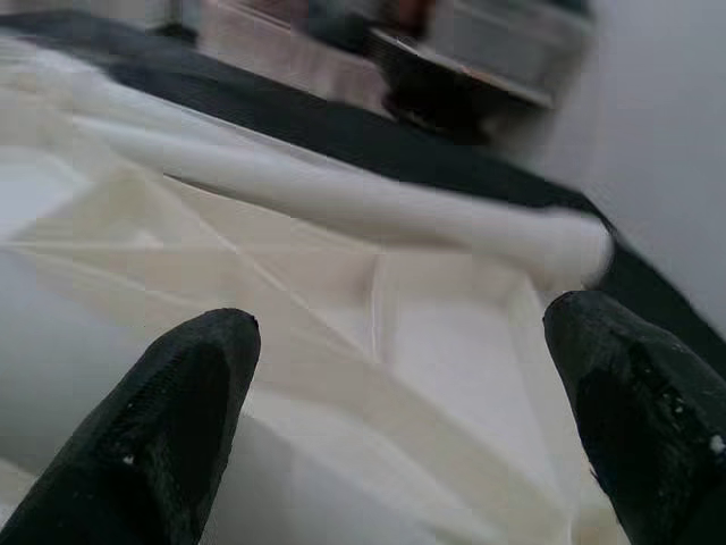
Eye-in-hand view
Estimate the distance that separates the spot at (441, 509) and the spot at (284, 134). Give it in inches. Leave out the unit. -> 15.8
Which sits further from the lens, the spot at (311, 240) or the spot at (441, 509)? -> spot at (311, 240)
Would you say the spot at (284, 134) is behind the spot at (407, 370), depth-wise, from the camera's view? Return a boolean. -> true
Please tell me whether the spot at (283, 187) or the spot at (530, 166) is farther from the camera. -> spot at (530, 166)
